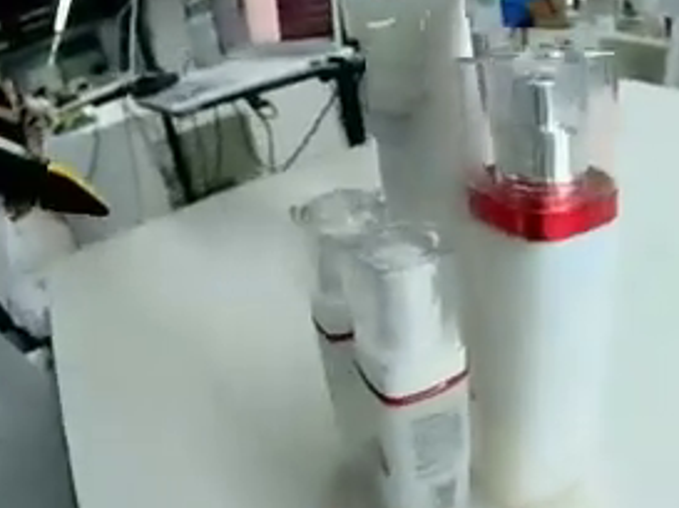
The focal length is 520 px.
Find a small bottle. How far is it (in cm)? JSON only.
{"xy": [399, 270], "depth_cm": 13.5}
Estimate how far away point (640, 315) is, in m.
0.278
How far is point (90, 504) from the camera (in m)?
0.237
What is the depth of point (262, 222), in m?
0.514
